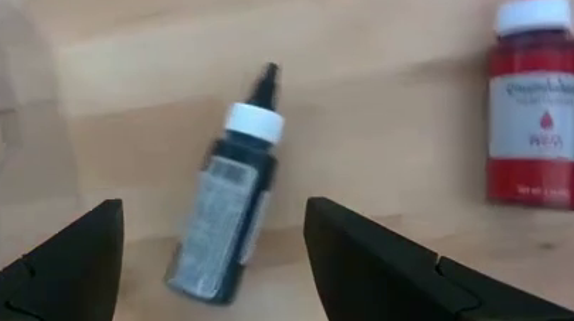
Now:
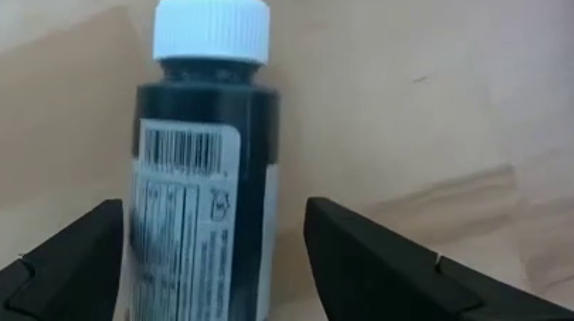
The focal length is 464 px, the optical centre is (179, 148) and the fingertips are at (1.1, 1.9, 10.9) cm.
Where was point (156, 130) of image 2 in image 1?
[219, 161]
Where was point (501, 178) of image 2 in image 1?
[393, 220]
